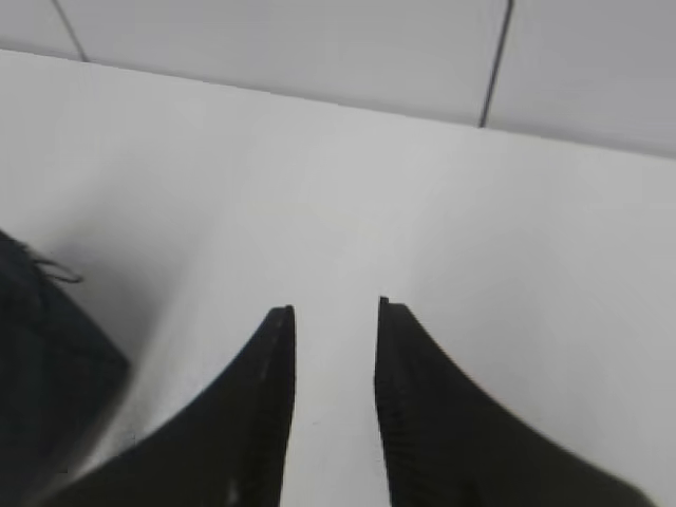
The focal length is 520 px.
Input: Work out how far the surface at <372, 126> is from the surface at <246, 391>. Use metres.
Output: 0.403
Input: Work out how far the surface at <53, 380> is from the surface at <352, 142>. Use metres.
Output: 0.288
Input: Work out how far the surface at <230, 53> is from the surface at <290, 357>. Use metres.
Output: 0.435
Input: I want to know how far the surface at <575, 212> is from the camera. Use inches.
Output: 15.4
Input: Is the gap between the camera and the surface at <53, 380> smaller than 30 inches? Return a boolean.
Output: true
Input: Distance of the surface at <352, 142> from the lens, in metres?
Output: 0.455
